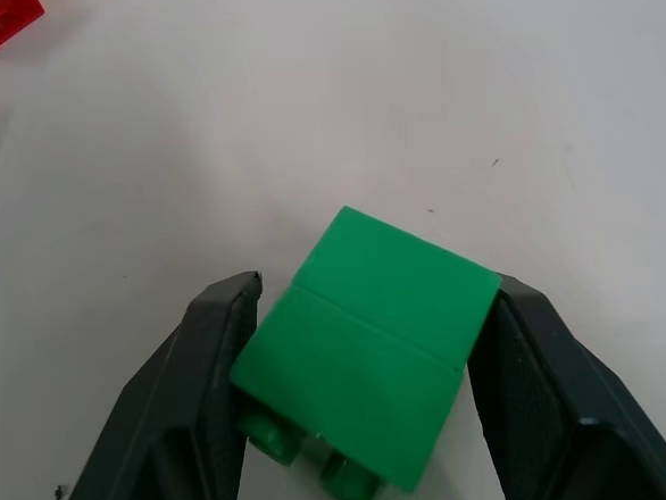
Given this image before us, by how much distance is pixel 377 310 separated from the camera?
0.255ft

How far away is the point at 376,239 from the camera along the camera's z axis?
0.087 m

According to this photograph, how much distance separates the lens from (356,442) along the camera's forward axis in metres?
0.067

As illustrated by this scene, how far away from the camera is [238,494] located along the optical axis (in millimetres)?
79

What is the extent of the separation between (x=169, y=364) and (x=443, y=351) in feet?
0.141

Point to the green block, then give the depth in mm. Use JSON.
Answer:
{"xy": [371, 358], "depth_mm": 72}

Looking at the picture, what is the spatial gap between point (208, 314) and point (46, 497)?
50 mm

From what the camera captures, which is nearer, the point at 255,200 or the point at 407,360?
the point at 407,360

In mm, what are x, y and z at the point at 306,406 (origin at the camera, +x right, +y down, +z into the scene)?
(-4, 24, 69)

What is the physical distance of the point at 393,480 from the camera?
2.54 inches

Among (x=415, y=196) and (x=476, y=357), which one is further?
(x=415, y=196)

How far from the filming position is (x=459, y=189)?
127mm

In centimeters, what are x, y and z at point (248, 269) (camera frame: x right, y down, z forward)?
(-2.1, 0.5, 11.3)

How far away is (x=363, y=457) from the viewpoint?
0.066 metres

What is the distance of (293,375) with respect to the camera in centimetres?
7.2

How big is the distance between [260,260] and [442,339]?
0.183 feet

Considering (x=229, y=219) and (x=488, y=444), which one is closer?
(x=488, y=444)
